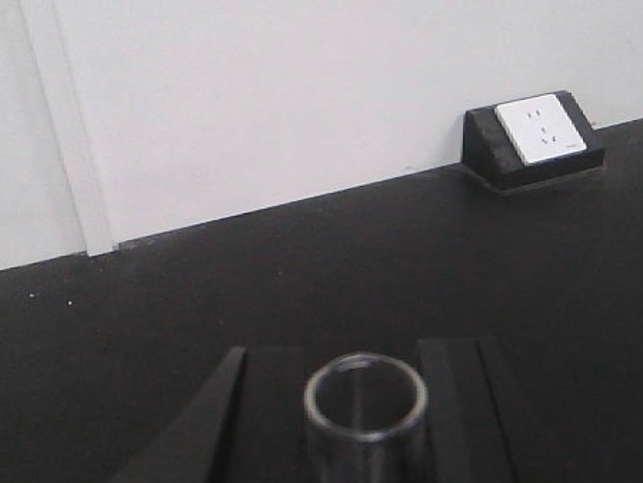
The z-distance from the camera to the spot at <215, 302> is 650 mm.
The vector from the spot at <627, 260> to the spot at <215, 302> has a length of 395 mm.
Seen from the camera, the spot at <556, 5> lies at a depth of 804 mm.
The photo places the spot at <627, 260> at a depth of 671 mm.
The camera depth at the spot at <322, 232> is 743 mm.
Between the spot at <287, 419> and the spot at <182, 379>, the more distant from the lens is the spot at <182, 379>.
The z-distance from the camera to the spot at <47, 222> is 703 mm.
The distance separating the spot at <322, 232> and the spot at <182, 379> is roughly 239 mm.
